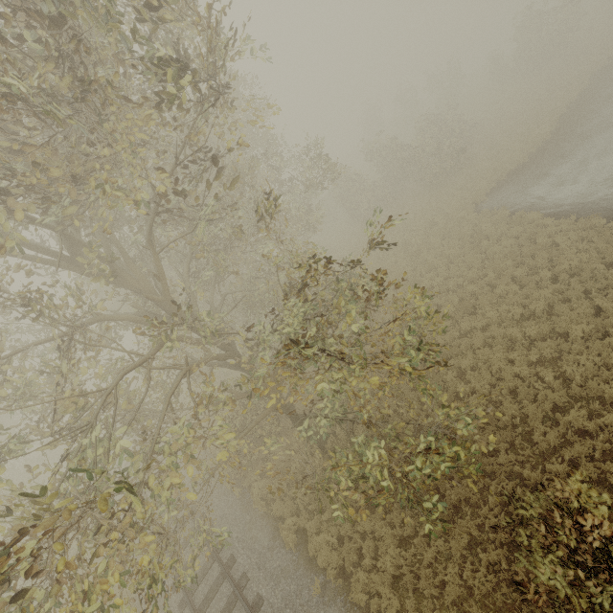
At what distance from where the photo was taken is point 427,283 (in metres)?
17.3

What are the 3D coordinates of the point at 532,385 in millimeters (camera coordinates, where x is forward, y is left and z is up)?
(10711, -7883, -2761)

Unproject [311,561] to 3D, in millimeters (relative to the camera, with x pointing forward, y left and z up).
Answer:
(10461, -180, -8712)

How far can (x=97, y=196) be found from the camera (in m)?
6.45

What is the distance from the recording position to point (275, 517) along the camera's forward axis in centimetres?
1262

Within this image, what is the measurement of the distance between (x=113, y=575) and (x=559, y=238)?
18685 millimetres

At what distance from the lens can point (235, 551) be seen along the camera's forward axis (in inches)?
474

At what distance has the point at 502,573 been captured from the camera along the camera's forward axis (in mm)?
7637

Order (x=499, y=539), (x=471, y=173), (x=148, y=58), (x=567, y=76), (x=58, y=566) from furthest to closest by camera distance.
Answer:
(x=567, y=76) → (x=471, y=173) → (x=499, y=539) → (x=148, y=58) → (x=58, y=566)

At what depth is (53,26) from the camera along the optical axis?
160 inches

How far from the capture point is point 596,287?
1166 cm

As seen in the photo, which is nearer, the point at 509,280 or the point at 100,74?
the point at 100,74

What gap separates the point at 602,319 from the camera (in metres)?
10.9

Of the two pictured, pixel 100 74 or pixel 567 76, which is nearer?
pixel 100 74

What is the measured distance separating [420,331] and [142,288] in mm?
8428

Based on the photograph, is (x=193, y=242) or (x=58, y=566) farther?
(x=193, y=242)

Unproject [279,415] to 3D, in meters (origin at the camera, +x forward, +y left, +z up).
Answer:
(15.05, 1.34, -5.34)

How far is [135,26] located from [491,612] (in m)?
13.2

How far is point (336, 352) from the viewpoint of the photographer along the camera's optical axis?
695 centimetres

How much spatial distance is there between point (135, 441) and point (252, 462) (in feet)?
28.8

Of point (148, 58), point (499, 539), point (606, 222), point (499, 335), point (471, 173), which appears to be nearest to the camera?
point (148, 58)

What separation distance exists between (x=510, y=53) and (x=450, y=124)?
32551mm
